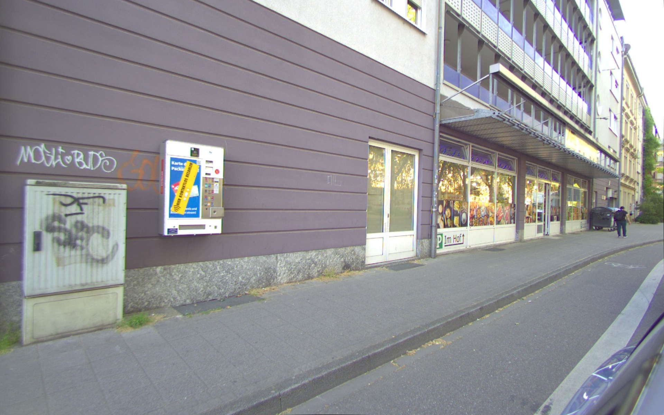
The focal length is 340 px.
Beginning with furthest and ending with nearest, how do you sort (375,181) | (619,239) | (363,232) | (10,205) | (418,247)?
(619,239) > (418,247) > (375,181) > (363,232) > (10,205)

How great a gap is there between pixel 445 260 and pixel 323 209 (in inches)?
137

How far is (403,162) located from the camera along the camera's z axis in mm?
7638

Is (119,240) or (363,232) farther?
(363,232)

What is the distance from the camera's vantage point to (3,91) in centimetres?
305

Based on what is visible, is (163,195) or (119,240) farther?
(163,195)

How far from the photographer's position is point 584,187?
65.9 ft

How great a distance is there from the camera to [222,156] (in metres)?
4.22

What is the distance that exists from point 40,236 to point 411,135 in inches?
257

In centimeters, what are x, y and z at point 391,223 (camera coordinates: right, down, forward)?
(137, 40, 736)

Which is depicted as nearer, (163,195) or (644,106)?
(163,195)

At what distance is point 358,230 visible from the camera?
6.38m

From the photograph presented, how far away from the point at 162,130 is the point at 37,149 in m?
1.15

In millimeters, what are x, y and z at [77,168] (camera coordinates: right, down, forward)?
(-2517, -334, 3454)

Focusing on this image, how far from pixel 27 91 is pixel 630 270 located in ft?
38.4

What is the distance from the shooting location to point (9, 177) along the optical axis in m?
3.10

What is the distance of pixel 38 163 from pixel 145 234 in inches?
45.8

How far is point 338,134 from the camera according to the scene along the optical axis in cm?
601

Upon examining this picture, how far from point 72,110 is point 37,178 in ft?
2.34

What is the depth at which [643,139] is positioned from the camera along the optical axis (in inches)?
1627

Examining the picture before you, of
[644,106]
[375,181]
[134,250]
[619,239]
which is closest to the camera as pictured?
[134,250]

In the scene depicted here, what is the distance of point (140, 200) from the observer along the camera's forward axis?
152 inches

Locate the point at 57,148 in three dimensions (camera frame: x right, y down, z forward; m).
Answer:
(-2.62, -0.51, 3.34)
